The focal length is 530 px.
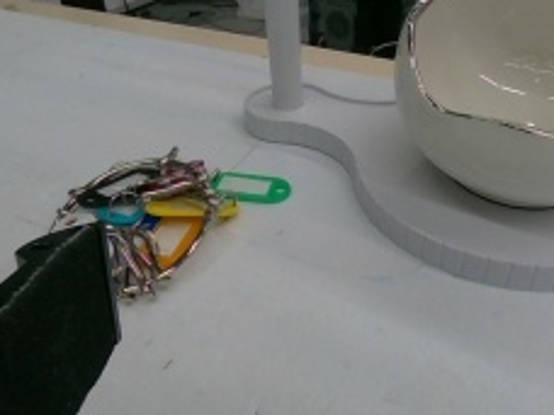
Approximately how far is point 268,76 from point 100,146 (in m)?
0.14

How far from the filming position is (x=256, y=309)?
228 millimetres

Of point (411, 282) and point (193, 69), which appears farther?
point (193, 69)

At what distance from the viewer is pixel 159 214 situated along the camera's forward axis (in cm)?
26.9

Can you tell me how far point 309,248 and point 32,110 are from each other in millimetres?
253

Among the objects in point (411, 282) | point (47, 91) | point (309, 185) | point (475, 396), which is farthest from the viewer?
point (47, 91)

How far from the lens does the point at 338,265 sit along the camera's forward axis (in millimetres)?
246

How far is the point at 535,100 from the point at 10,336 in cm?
28.2

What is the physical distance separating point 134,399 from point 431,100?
0.548 ft

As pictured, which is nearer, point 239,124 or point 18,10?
point 239,124

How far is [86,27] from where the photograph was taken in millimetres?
529

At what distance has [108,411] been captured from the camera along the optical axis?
19.5cm

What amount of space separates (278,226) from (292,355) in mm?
80

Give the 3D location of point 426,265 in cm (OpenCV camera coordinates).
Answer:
(7.0, 2.7, 24.1)

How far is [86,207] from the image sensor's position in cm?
27.0

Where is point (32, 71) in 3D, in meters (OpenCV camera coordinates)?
(-0.201, -0.112, 0.451)

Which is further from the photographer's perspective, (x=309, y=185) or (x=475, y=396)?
(x=309, y=185)

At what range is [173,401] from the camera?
196 mm

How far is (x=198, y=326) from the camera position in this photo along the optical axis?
0.733 feet

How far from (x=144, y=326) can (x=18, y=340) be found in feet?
0.54

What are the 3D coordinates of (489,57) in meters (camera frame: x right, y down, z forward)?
(0.116, -0.082, 0.282)

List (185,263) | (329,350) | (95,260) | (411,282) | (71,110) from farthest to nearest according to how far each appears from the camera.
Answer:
(71,110) → (185,263) → (411,282) → (329,350) → (95,260)

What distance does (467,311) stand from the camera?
21.8 cm
